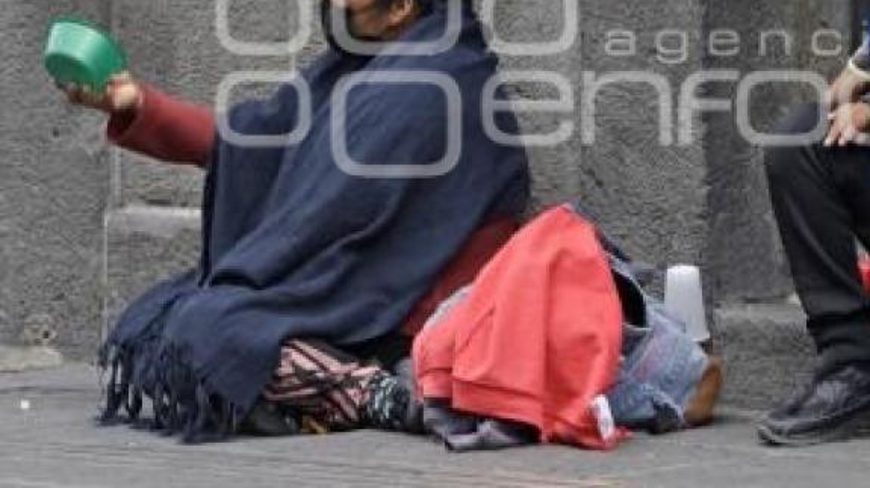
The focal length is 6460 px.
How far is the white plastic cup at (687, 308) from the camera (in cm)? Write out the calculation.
Opposite edges: (683, 264), (695, 341)
Actual size: about 17.4 cm
Apparent size = sqrt((695 - 683)^2 + (341 - 264)^2) = 78 px
Distance from the camera = focal length * actual size / apparent size = 6460 * 17.4 / 78 = 1441.1 cm
